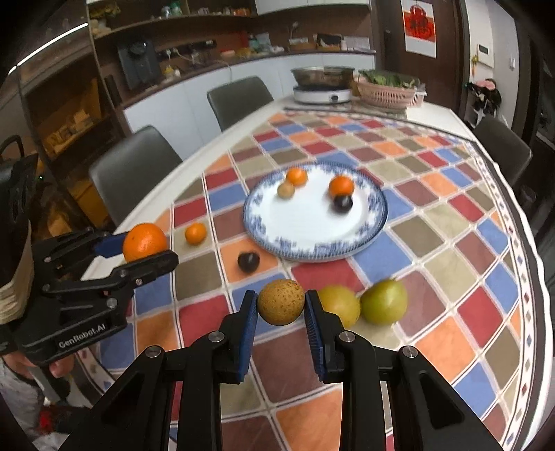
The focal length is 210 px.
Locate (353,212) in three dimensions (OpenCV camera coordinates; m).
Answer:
(0.107, -0.039, 0.301)

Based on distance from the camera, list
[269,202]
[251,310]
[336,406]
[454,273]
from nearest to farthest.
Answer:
[251,310]
[336,406]
[454,273]
[269,202]

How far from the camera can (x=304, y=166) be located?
38.5 centimetres

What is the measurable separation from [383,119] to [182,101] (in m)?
1.00

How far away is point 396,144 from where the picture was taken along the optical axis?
1.425 feet

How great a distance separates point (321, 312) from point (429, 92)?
8.016ft

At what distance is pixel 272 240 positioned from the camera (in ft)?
0.92

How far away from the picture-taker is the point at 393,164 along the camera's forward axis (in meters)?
0.38

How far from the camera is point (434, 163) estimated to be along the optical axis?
0.37 metres

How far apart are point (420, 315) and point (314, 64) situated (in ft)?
6.75

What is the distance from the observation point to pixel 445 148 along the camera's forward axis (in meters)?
0.41

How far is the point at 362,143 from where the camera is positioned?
45.2cm

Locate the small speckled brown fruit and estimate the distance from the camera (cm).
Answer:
(281, 301), 10.7 cm

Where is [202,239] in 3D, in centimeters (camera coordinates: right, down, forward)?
(-11.8, 0.0, 30.8)

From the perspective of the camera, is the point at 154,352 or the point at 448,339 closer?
the point at 154,352

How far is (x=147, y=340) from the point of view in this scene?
21.6 centimetres

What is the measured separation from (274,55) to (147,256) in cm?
214.0

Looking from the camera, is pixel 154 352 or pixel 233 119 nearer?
pixel 154 352
